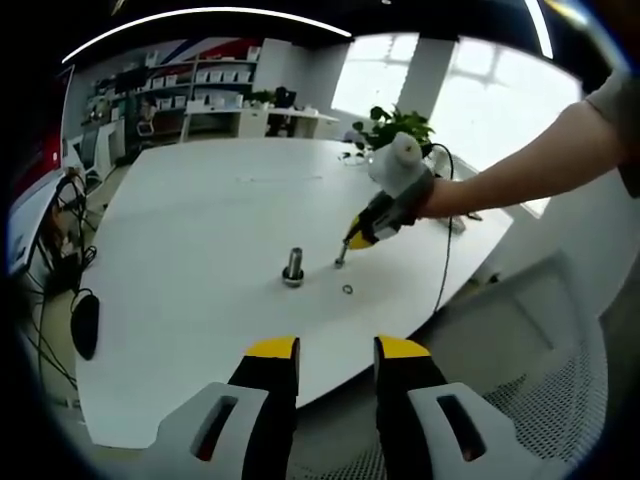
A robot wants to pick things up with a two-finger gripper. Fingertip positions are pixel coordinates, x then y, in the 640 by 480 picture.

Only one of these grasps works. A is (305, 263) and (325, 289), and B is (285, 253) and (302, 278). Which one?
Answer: B

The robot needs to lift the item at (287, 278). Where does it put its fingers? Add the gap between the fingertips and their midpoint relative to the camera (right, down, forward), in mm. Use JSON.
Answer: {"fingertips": [[281, 266], [306, 268]], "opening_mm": 40, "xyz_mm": [-60, 37, 325]}

